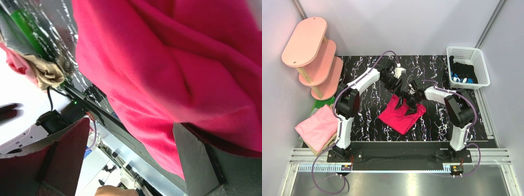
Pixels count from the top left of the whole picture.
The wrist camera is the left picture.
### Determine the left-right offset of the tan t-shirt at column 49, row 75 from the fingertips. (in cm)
21.4 to the left

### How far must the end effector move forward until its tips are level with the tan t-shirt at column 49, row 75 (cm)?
23.5

